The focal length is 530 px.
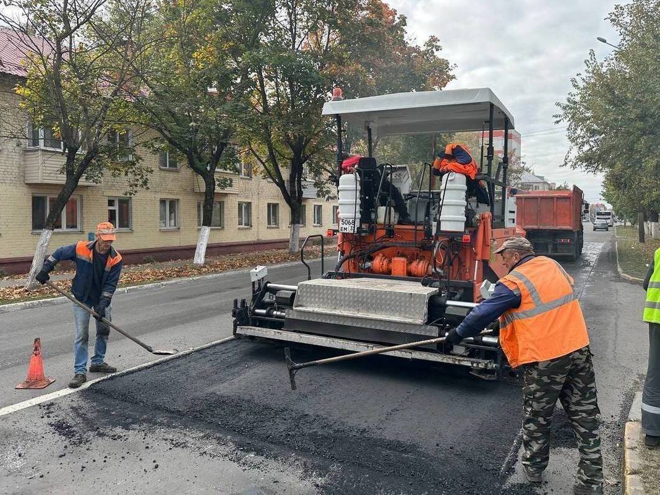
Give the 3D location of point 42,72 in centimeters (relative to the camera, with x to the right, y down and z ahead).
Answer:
(-678, -413, 1273)

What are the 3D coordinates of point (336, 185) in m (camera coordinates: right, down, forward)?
(0.09, -0.88, 7.55)

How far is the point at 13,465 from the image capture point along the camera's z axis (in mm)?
3705

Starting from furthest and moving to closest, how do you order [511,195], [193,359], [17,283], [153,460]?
[17,283] > [511,195] > [193,359] > [153,460]

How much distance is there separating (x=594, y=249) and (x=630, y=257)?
6141mm

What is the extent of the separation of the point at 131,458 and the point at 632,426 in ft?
12.7

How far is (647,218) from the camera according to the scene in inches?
1651

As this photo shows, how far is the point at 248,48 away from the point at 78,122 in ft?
19.3

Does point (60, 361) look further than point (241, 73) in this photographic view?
No

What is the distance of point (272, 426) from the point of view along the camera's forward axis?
170 inches

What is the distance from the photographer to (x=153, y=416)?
4547mm

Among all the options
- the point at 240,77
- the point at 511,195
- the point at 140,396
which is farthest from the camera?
the point at 240,77

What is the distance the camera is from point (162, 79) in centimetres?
1423

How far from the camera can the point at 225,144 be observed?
1700cm

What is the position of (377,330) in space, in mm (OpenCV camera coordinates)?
(500, 872, 5552)

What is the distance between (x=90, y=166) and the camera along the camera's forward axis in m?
15.7

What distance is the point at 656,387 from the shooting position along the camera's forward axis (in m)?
3.93

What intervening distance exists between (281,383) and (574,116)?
2055 cm

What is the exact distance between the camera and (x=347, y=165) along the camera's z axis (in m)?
7.05

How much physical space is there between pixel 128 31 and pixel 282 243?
16.4 meters

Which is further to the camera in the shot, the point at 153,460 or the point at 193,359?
the point at 193,359

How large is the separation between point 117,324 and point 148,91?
10538 mm

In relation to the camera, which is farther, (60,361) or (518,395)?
(60,361)
